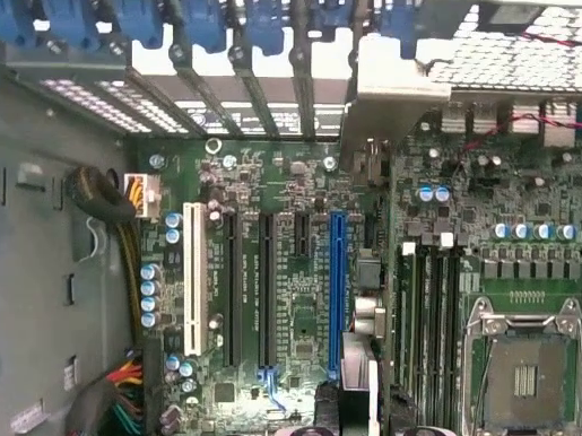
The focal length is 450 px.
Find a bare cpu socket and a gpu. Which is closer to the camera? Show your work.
Bare cpu socket: pixel (526, 377), depth ≈ 27.0 cm
Gpu: pixel (356, 382), depth ≈ 13.4 cm
Comparison: 13.4 < 27.0
Closer: gpu
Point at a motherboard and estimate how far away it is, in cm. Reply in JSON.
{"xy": [294, 314], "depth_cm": 26.3}
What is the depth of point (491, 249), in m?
0.266
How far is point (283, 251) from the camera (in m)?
0.261
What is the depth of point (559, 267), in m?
0.262
